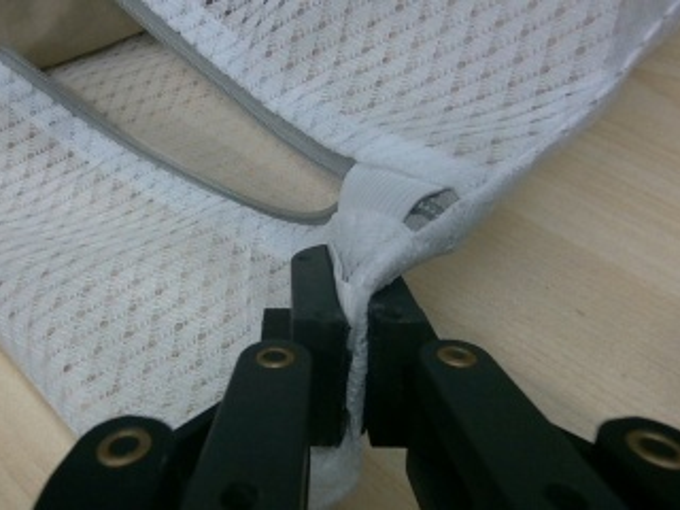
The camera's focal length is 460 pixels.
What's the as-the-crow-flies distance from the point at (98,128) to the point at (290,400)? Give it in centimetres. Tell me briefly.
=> Around 14.1 centimetres, point to point.
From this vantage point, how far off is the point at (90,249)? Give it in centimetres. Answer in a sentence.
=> I'd estimate 13.5 centimetres.
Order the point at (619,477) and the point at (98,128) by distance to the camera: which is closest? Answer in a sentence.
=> The point at (619,477) is closer to the camera.
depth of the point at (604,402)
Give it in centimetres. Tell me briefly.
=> Estimated at 12.2 centimetres.
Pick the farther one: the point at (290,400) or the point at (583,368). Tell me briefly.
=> The point at (583,368), I'd say.
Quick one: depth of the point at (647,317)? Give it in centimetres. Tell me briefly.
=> Approximately 13.0 centimetres.
